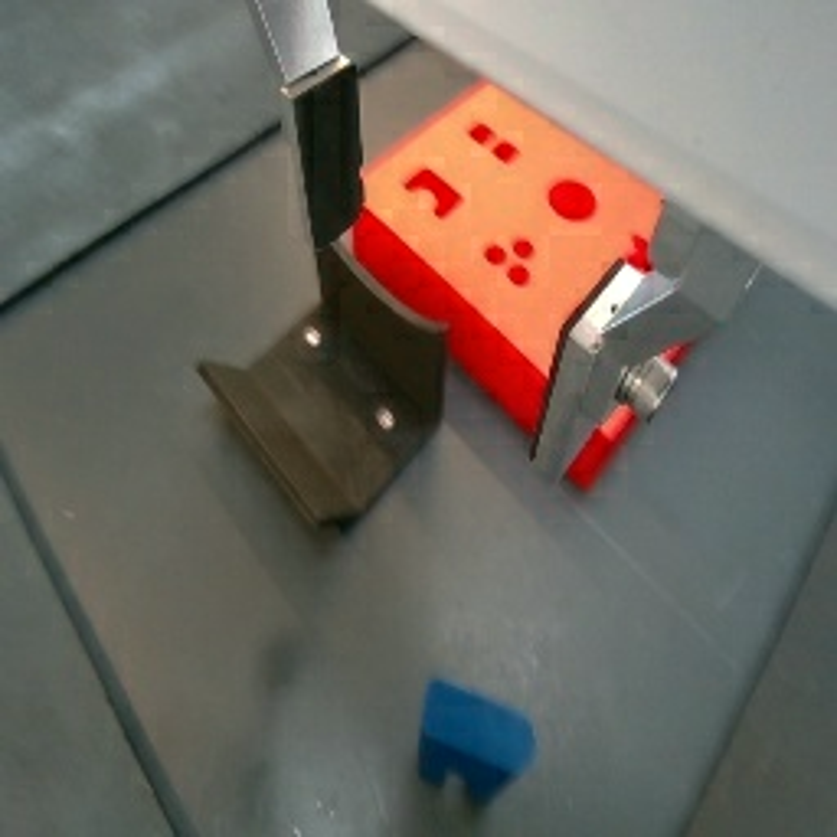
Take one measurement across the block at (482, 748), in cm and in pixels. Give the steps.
Physical size: about 3.6 cm
Opposite edges: (423, 726), (527, 765)
Size in the image = sqrt((527 - 423)^2 + (765 - 726)^2) = 111 px
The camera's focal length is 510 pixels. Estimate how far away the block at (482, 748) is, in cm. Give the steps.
Distance = focal length * physical size / size in the image = 510 * 3.6 / 111 = 16.5 cm
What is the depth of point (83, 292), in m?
0.399
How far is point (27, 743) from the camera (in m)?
0.229
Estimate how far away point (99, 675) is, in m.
0.279
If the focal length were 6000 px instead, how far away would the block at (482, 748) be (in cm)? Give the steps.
Distance = focal length * physical size / size in the image = 6000 * 3.6 / 111 = 194.6 cm
